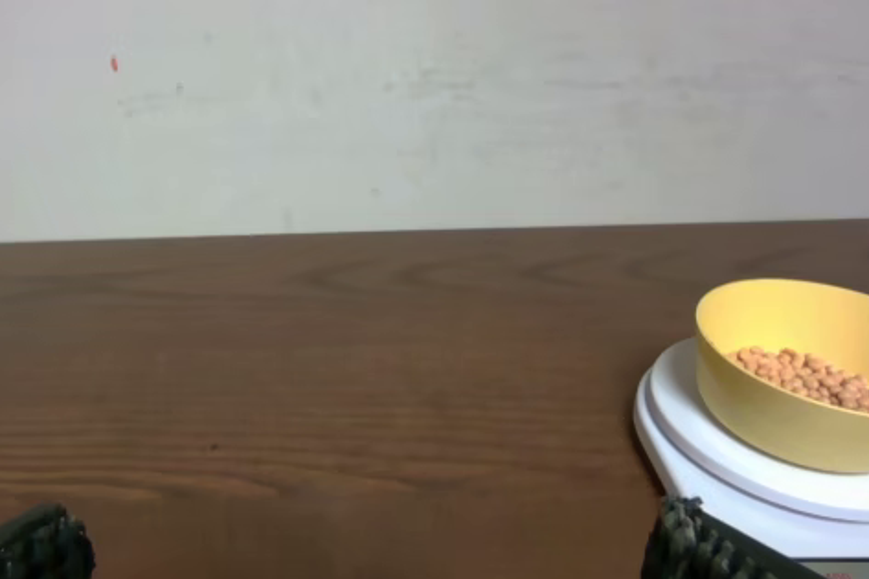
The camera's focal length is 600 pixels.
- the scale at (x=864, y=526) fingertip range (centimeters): 28
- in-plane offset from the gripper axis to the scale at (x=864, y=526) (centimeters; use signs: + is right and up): [22, -12]
